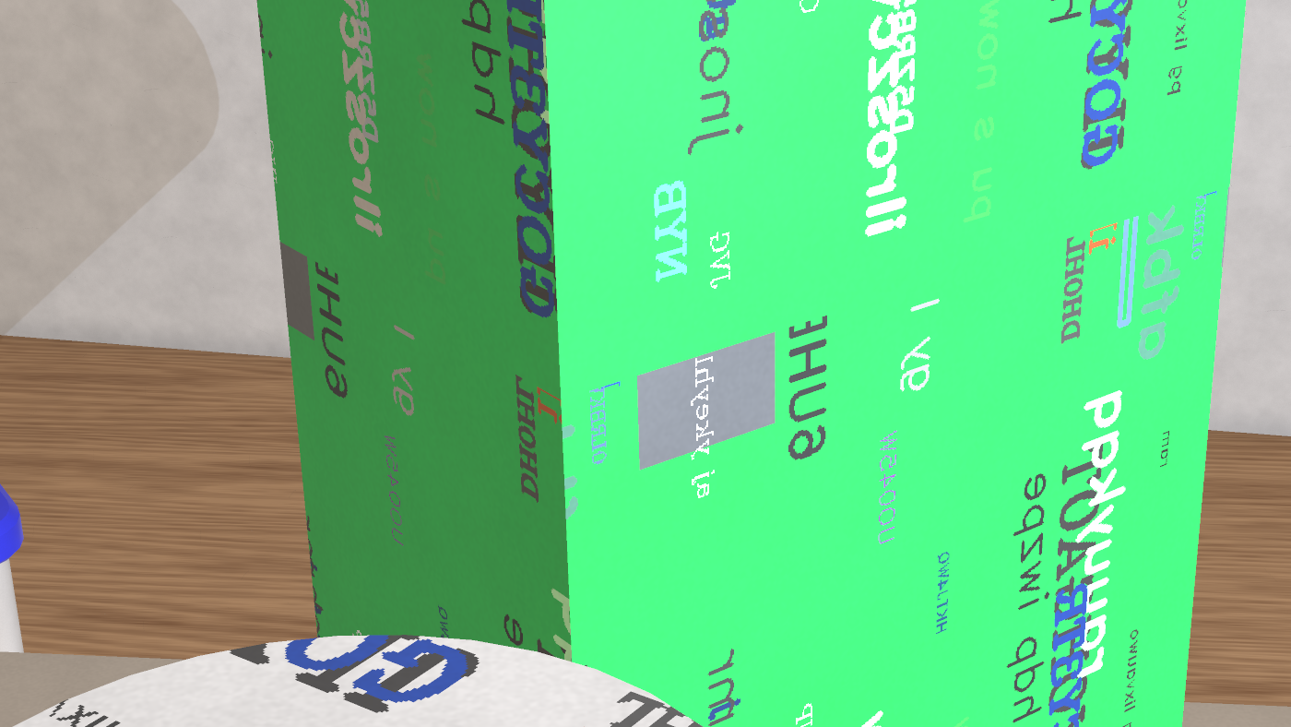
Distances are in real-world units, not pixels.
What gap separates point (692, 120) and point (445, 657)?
69 millimetres

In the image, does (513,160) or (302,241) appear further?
(302,241)

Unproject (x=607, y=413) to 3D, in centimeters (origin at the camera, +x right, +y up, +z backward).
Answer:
(-0.4, -0.5, -22.9)

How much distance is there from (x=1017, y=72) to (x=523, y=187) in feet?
0.214

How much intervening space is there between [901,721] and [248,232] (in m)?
2.592

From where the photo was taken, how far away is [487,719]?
17.3cm

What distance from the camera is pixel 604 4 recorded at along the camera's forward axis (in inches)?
8.37

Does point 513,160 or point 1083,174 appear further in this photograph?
point 1083,174

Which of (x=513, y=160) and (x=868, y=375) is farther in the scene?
(x=868, y=375)

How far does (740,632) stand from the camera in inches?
9.92

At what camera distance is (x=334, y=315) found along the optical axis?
26.4 cm

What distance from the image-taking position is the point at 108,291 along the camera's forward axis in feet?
9.470

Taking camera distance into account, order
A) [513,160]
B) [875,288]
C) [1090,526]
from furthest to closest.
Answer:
1. [1090,526]
2. [875,288]
3. [513,160]

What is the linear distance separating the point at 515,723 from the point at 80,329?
2.849 m

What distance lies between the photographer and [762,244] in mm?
235

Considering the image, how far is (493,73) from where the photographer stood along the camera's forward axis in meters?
0.219

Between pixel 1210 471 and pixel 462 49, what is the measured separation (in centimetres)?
237.0

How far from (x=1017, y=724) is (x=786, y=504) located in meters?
0.061

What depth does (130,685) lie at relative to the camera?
0.179 metres

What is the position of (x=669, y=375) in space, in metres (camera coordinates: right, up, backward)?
(0.003, -0.001, -0.233)

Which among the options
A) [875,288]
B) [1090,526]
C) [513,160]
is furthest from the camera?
[1090,526]

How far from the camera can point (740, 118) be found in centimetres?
22.8

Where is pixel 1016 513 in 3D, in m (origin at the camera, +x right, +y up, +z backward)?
(0.047, -0.019, -0.276)
